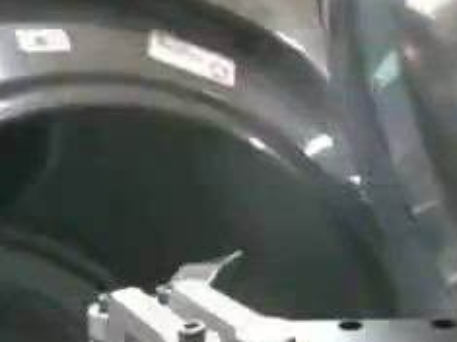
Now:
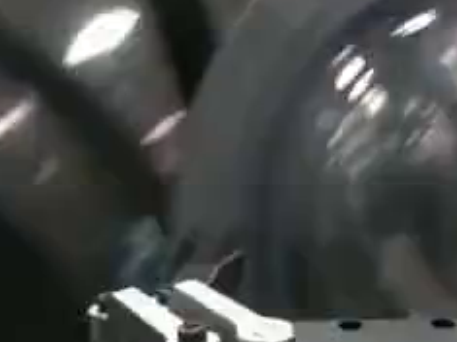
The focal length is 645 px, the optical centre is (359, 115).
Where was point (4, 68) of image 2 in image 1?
[254, 61]
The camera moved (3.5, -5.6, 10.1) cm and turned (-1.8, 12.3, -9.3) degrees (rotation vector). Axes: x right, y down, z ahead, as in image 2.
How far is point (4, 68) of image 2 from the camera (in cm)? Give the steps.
Match in image 1: (254, 61)
Lens distortion: small
Without the rotation = (254, 61) rotated by (1.8, -12.3, 9.3) degrees = (117, 8)
Parallax in x = 117 − 4 = 113 px
Pixels from centre = 117 − 359 = -242 px
Depth = (focal length × move right − pixels from centre × move ahead) / parallax = (645 × 3.5 − (-242) × 10.1) / 113 = (2257.5 − (-2444.2)) / 113 = 4701.7 / 113 = 41.6 cm
